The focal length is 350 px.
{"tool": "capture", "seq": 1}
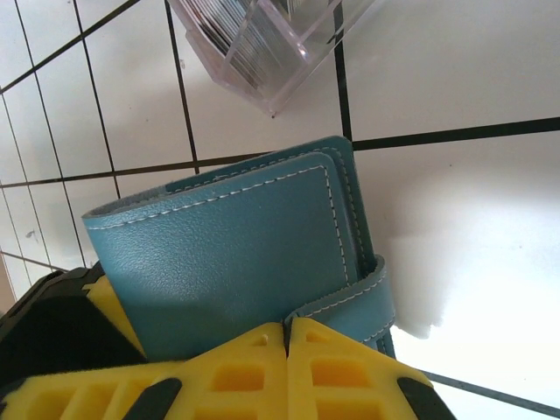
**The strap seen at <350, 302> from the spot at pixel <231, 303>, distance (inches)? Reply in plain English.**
The Euclidean distance from the strap seen at <350, 302> to the spot at pixel <231, 303> measures 1.3 inches.

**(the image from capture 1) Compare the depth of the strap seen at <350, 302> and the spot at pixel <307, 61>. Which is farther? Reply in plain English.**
Ranking the strap seen at <350, 302> and the spot at pixel <307, 61> by depth, the farther comes out as the spot at pixel <307, 61>.

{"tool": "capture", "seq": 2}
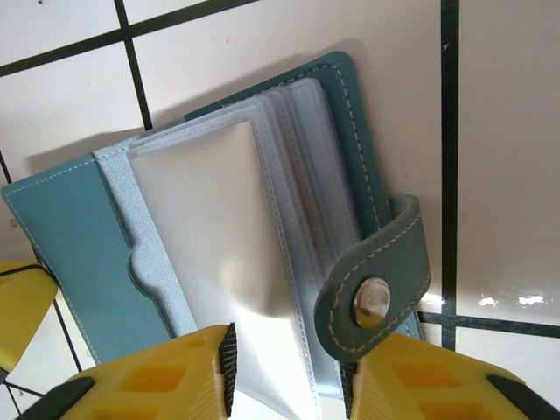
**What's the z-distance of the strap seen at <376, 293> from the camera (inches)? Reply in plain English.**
Measured from the camera, the strap seen at <376, 293> is 2.7 inches away.

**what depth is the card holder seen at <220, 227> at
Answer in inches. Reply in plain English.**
The estimated depth of the card holder seen at <220, 227> from the camera is 4.1 inches.

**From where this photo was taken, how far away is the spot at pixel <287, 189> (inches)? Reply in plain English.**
In this image, the depth of the spot at pixel <287, 189> is roughly 3.6 inches.

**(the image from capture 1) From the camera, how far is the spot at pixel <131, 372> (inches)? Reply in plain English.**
From where the picture was taken, the spot at pixel <131, 372> is about 3.6 inches away.

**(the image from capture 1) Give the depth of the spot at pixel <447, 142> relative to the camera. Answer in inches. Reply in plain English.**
The distance from the camera to the spot at pixel <447, 142> is 4.8 inches.

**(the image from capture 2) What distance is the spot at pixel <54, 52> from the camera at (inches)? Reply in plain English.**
The depth of the spot at pixel <54, 52> is 5.3 inches.

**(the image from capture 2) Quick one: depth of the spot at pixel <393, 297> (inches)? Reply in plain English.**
Looking through the camera, the spot at pixel <393, 297> is about 2.9 inches away.

